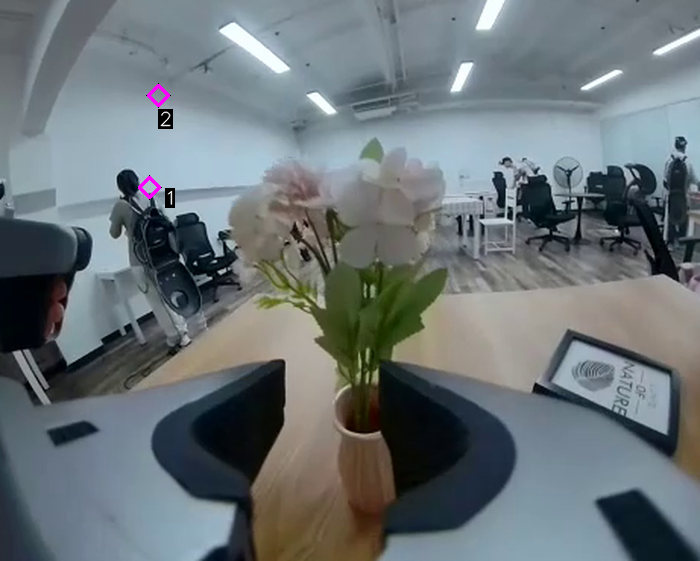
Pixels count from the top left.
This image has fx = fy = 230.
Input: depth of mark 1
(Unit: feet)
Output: 6.7 ft
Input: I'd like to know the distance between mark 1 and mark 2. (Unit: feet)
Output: 4.3 ft
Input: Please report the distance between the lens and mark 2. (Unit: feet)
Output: 5.9 ft
